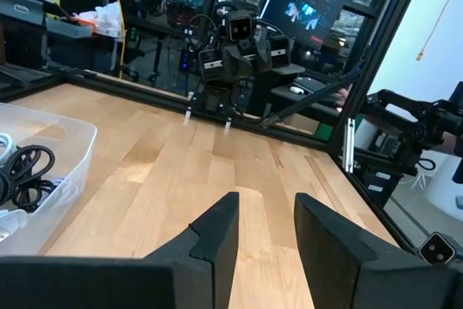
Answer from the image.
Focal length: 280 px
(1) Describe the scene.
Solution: A dark two-fingered gripper reaches over a light wooden tabletop that is mostly empty. A clear plastic container holding coiled cables sits on the left. Black robotic equipment, a dark frame and a screen are visible around the far side and the right.
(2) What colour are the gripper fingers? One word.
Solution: Black
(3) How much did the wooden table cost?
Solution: I can't tell the table's cost from the photo.
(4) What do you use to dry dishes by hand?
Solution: A dish towel
(5) how much distance between gripper fingers and the bin at <83, 135>
Solution: approx 34.0 centimetres
